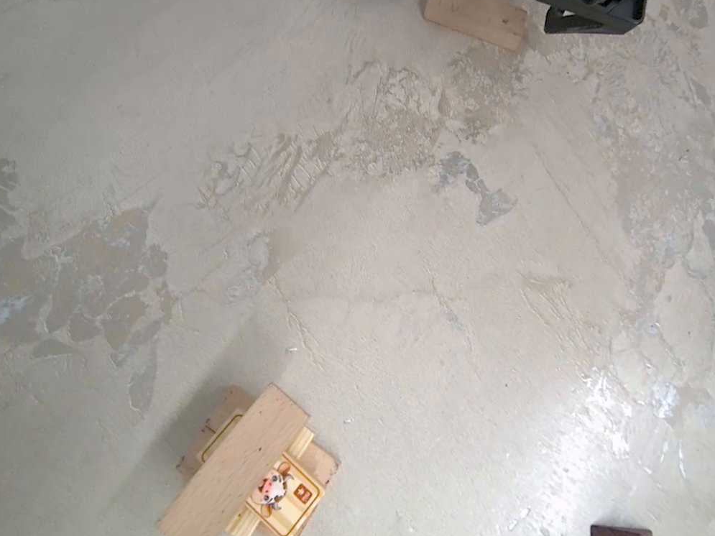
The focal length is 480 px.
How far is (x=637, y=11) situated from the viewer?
0.28 m

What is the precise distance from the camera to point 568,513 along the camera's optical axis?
27.7 cm

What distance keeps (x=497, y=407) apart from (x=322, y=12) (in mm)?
293

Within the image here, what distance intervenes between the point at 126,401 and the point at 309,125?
7.82 inches

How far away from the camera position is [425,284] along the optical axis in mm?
315

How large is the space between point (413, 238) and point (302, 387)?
4.52 inches

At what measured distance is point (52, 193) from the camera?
32.6 centimetres

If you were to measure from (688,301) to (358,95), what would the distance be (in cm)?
27.2

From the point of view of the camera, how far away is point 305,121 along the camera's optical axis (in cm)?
34.6

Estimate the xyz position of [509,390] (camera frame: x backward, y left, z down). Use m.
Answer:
(-0.297, -0.098, 0.074)

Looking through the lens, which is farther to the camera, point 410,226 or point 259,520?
point 410,226

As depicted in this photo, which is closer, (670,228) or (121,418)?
(121,418)

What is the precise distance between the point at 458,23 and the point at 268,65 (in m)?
0.15

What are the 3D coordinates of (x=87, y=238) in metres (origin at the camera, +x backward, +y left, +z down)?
(-0.318, 0.162, -0.015)

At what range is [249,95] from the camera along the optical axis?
1.150ft

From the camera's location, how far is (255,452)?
0.23 m

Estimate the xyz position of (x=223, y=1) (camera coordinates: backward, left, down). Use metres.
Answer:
(-0.372, 0.093, -0.179)

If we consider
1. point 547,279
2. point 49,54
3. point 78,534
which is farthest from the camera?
point 49,54

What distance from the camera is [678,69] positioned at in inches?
14.67

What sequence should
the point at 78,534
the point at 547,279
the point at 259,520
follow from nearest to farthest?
1. the point at 259,520
2. the point at 78,534
3. the point at 547,279

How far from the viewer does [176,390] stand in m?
0.29

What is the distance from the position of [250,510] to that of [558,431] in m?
0.19

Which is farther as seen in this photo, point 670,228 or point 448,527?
point 670,228
